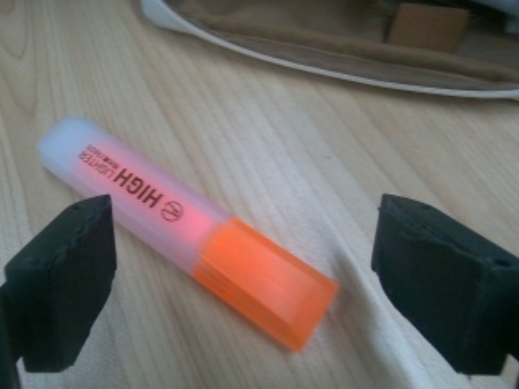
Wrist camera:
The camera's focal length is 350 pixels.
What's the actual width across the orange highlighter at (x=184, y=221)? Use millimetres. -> 24
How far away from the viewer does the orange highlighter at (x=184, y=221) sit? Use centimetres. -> 11.7
